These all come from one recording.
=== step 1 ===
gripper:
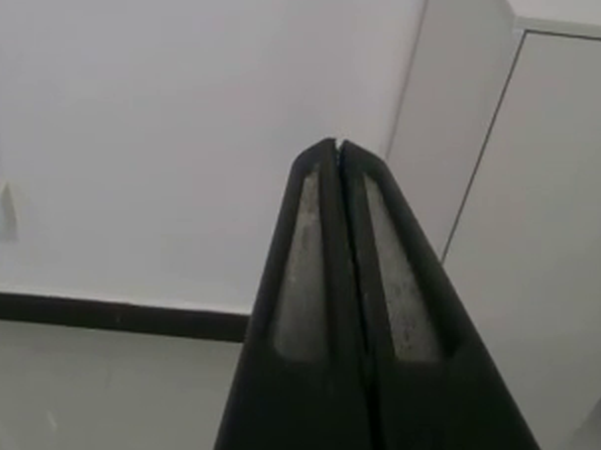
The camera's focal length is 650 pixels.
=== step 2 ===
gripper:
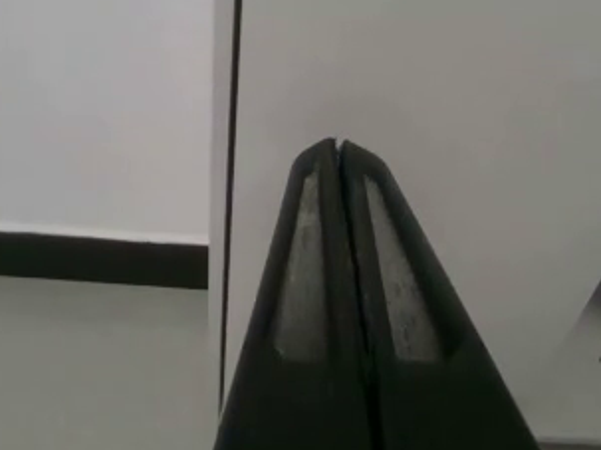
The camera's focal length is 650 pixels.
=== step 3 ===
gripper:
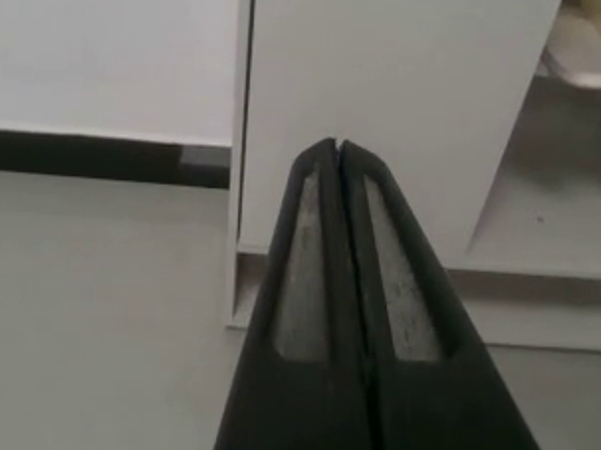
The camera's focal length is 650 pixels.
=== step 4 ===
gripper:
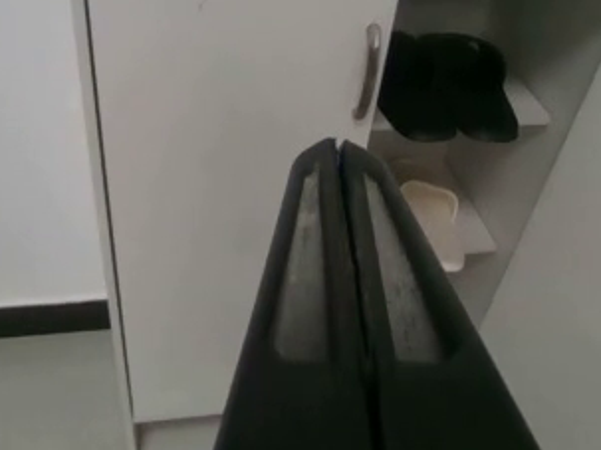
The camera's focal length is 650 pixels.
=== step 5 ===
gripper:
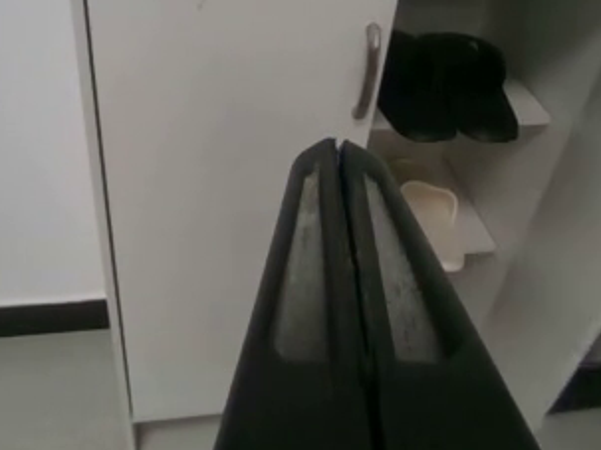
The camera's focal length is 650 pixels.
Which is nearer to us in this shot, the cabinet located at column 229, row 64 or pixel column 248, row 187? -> cabinet located at column 229, row 64
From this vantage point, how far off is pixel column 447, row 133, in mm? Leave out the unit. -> 606
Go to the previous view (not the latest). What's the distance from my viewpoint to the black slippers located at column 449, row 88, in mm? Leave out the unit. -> 649
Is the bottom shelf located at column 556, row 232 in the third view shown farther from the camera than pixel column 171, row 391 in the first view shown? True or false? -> false
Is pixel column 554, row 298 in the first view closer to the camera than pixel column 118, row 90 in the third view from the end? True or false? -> true
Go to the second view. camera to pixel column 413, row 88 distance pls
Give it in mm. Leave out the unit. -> 283
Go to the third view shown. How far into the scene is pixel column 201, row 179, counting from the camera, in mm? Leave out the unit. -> 861
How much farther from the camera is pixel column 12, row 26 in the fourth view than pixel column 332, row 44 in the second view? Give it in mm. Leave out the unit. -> 396
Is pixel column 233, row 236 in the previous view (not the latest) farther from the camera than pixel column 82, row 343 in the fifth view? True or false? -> false
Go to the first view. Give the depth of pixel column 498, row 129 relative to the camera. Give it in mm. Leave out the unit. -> 446
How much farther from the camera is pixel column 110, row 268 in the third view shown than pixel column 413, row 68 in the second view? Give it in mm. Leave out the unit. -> 481
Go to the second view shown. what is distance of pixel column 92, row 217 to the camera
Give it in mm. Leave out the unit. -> 665
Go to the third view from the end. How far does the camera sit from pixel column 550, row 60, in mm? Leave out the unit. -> 556
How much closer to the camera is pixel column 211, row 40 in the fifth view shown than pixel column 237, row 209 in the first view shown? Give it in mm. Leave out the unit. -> 405
